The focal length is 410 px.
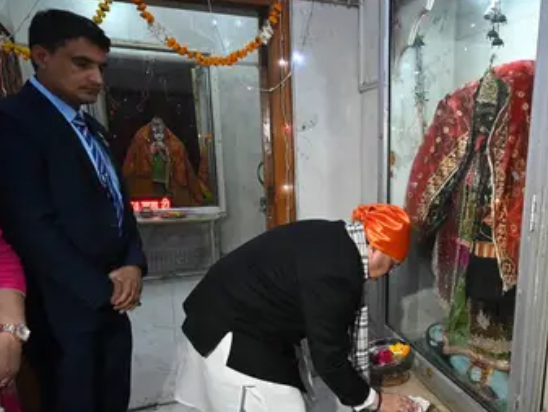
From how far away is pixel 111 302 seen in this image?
1.27 meters

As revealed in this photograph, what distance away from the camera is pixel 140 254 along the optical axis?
58.5 inches

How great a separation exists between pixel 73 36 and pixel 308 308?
3.38 ft

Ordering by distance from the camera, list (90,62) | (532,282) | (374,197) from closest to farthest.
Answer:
(532,282)
(90,62)
(374,197)

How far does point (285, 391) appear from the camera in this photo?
1.35m

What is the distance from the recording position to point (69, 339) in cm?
124

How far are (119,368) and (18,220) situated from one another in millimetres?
602

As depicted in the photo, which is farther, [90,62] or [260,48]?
[260,48]

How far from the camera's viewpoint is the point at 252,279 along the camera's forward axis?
1.37 meters

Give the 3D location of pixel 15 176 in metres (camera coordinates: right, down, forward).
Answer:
(-0.68, -0.07, 1.18)

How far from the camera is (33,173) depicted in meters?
1.19

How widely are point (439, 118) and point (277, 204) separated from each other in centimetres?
99

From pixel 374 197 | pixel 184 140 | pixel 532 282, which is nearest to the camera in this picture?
pixel 532 282

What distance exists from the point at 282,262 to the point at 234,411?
55 cm

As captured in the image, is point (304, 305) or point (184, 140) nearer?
point (304, 305)

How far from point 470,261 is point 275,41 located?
4.73 ft

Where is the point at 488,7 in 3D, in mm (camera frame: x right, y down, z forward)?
(842, -765, 1603)

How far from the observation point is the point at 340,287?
1.19 meters

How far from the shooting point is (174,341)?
2.95 m

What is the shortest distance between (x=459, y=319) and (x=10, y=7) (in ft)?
8.75

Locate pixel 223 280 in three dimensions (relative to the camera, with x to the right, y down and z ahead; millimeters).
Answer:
(-170, 268, 1439)

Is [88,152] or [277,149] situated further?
[277,149]

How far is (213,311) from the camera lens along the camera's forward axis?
142 centimetres
